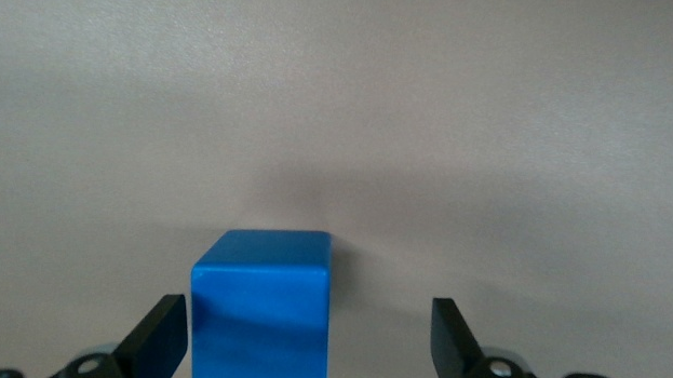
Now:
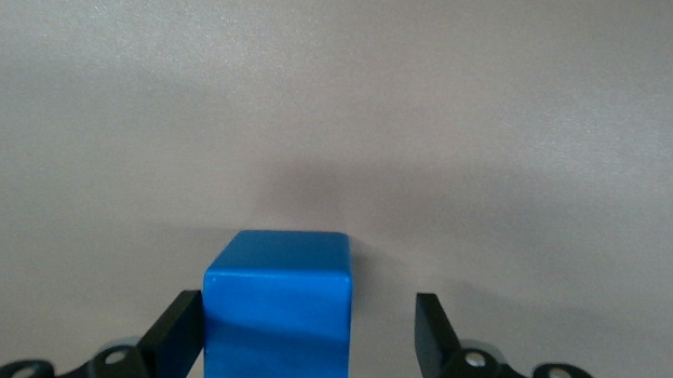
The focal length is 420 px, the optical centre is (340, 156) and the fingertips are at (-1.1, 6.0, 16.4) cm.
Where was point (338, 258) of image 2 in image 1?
[319, 254]
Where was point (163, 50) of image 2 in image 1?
[154, 60]
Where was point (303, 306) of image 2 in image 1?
[285, 299]
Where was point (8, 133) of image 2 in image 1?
[6, 140]
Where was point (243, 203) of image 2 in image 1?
[231, 204]
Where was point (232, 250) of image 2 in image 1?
[219, 247]
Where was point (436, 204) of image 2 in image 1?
[415, 204]
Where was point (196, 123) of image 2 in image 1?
[185, 129]
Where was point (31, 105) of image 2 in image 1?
[29, 113]
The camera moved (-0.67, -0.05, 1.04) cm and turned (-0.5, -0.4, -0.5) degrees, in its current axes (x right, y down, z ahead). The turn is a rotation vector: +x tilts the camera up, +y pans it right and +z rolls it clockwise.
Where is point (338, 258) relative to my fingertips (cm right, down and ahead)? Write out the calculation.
Match in image 1: (319, 254)
Lens distortion: small
With the camera's turn undone = (319, 254) rotated by (0.5, 0.4, 0.5) degrees = (321, 250)
Shift in x = 321 - 338 = -17 px
Pixels from centre = 321 - 340 = -19 px
Depth = (focal length · move right - pixels from centre · move ahead) / shift = (420 · (-0.67) - (-19) · 1.04) / (-17) = (-281.4 - (-19.76)) / (-17) = -261.64 / (-17) = 15.4 cm
Right of the camera = (x - centre x) · depth / focal length = (338 - 340) · 15.4 / 420 = -0.1 cm
Down from the camera = (y - centre y) · depth / focal length = (258 - 156) · 15.4 / 420 = 3.7 cm
Offset = (right, down, depth) - fingertips = (-0.1, 3.7, 15.4) - (-1.1, 6.0, 16.4) = (1.0, -2.3, -1.0) cm
Would closing now pinch that exact spot? no
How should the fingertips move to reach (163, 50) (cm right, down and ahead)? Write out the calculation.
Match in image 1: (154, 60)
Lens distortion: small
With the camera's turn undone = (154, 60) rotated by (0.5, 0.4, 0.5) degrees = (158, 55)
Shift in x = 158 - 163 = -5 px, too small to triangulate
Estimated depth ≈ 17.3 cm
Right of the camera = (x - centre x) · depth / focal length = (163 - 340) · 17.3 / 420 = -7.3 cm
Down from the camera = (y - centre y) · depth / focal length = (50 - 156) · 17.3 / 420 = -4.4 cm
Offset = (right, down, depth) - fingertips = (-7.3, -4.4, 17.3) - (-1.1, 6.0, 16.4) = (-6.2, -10.4, 0.9) cm
Would closing now pinch that exact spot? no
